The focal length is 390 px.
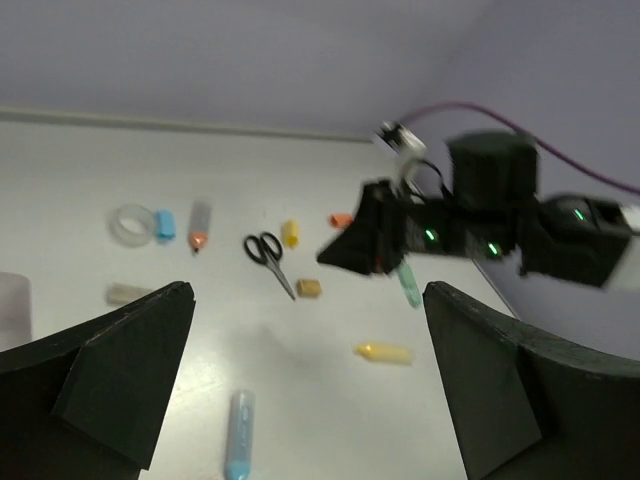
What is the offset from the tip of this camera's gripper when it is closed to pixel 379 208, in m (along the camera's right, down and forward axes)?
(0.062, -0.053, 0.241)

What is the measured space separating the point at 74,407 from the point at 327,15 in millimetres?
710

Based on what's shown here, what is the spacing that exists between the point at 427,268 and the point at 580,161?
1.148 ft

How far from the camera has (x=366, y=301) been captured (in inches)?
24.28

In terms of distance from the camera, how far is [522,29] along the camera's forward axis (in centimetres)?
77.4

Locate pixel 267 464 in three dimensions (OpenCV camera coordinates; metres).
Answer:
(-0.057, 0.224, 0.397)

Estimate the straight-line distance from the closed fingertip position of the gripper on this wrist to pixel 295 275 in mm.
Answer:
431

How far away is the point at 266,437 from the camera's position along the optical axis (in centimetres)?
41.4

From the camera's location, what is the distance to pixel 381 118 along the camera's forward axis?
37.59 inches

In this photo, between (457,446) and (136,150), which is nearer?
(457,446)

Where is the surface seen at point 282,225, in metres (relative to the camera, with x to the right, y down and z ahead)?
(-0.065, -0.033, 0.632)

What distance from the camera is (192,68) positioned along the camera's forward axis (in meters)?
0.614

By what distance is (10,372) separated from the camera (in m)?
0.065

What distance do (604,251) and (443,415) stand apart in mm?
339

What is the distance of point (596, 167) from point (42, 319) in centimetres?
87.4

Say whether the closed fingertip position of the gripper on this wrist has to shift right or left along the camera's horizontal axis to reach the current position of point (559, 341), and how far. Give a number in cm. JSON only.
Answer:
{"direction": "right", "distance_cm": 5.9}

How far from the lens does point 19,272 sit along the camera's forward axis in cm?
39.6

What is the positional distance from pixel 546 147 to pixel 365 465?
66.9cm

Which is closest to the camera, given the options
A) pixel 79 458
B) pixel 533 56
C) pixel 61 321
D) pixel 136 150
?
pixel 79 458

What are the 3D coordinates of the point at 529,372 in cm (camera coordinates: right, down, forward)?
(4.0, 2.5, 7.6)

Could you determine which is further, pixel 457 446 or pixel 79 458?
pixel 457 446

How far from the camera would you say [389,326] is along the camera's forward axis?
60.6cm

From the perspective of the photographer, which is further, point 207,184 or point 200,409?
point 207,184

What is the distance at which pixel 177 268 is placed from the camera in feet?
1.602

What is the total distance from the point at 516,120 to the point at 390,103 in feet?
0.924

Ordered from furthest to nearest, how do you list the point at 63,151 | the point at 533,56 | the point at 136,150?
the point at 533,56, the point at 136,150, the point at 63,151

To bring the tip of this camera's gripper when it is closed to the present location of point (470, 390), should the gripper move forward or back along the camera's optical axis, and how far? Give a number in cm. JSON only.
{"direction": "back", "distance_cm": 4.3}
